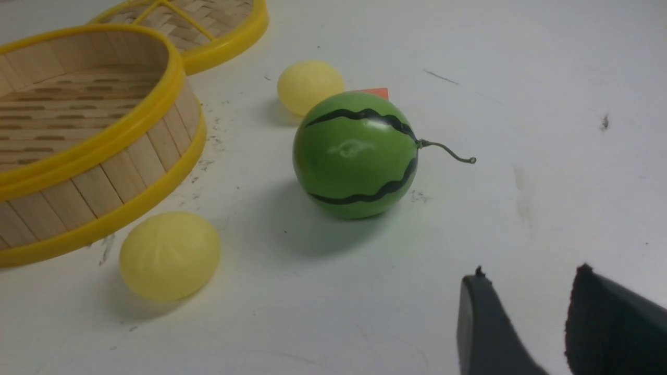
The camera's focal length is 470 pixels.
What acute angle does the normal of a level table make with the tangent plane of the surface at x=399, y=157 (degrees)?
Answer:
19
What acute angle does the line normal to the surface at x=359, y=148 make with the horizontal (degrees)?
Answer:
40
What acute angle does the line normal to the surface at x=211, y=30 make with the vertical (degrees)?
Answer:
16
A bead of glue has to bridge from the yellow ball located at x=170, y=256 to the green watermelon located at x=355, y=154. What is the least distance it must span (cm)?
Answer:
5.5
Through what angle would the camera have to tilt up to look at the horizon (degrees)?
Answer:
42
